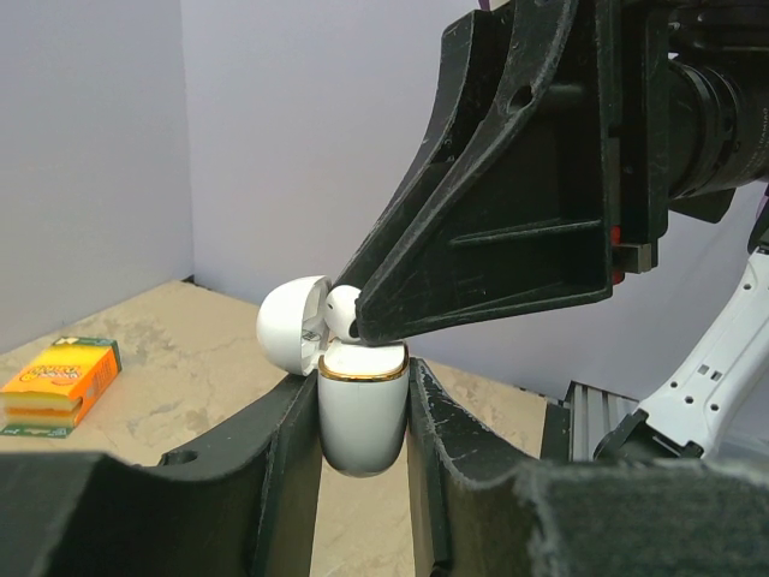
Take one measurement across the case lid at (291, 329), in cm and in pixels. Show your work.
Real size ≈ 2.2 cm
Opposite edges: (290, 371), (294, 280)
Size in the image = √((294 - 290)² + (371 - 280)²) = 91 px
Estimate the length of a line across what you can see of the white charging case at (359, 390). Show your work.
Real size ≈ 4.9 cm
Opposite edges: (296, 280), (397, 456)
Size in the image = √((397 - 296)² + (456 - 280)²) = 203 px
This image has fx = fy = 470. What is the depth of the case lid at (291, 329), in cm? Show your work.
Distance = focal length × real size / size in the image = 470 × 2.2 / 91 = 11.4 cm
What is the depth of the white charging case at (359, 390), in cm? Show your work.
Distance = focal length × real size / size in the image = 470 × 4.9 / 203 = 11.3 cm
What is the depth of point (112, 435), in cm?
52.0
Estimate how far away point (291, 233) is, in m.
0.824
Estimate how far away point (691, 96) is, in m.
0.163
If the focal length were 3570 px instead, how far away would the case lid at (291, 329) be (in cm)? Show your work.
Distance = focal length × real size / size in the image = 3570 × 2.2 / 91 = 86.3 cm
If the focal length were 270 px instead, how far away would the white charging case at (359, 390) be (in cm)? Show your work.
Distance = focal length × real size / size in the image = 270 × 4.9 / 203 = 6.5 cm
